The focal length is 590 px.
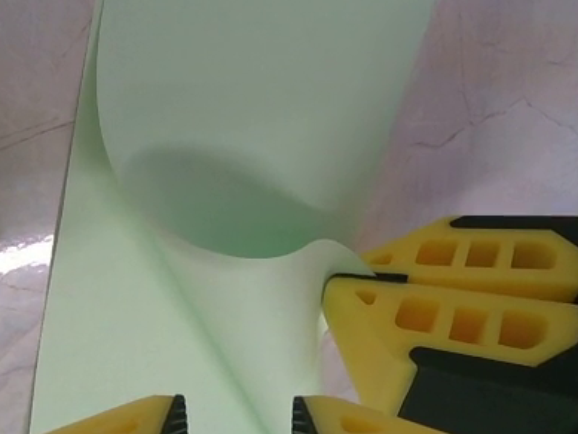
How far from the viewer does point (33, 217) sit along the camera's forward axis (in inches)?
4.13

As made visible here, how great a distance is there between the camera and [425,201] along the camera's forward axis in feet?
0.675

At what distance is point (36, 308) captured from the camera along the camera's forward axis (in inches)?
4.44

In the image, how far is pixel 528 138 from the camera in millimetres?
243

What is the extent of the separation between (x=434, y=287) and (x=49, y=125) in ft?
0.328

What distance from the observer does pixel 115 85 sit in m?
0.106

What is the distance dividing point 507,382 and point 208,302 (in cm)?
6.9

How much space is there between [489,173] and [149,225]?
0.501 ft

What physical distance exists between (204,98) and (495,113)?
13.1 cm

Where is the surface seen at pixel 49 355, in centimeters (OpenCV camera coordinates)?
(-5.1, 2.9, 12.0)

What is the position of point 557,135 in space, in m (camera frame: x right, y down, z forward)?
(0.117, -0.036, 0.264)

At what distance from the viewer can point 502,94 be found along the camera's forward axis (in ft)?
0.702

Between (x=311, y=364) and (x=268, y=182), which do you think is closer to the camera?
(x=268, y=182)

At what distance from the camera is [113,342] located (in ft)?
0.429

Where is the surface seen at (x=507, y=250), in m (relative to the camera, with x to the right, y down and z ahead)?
(0.055, 0.008, 0.155)

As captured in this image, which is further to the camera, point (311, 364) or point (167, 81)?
point (311, 364)

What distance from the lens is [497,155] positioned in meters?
0.229

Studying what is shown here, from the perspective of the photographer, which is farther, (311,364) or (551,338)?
(311,364)

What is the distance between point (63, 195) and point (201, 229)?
0.119 feet

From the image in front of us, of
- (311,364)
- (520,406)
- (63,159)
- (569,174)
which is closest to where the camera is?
(63,159)

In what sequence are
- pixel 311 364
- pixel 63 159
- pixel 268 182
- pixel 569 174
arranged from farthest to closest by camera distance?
1. pixel 569 174
2. pixel 311 364
3. pixel 268 182
4. pixel 63 159

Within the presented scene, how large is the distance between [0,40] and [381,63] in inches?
3.95

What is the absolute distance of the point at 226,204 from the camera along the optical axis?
13.8cm
